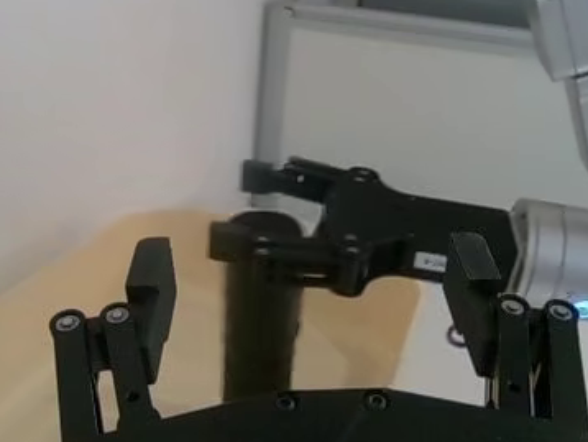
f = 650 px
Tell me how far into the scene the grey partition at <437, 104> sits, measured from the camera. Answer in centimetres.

76.2 centimetres.

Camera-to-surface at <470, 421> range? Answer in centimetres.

Approximately 11.0 centimetres.

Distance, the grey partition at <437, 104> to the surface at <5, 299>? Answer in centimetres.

The distance is about 53.2 centimetres.

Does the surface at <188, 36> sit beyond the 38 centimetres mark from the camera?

Yep

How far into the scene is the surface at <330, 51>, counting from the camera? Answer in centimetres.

Roughly 77.8 centimetres.

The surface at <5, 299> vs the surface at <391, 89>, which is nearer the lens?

The nearer one is the surface at <5, 299>.

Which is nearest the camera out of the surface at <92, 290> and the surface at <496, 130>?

That would be the surface at <92, 290>.

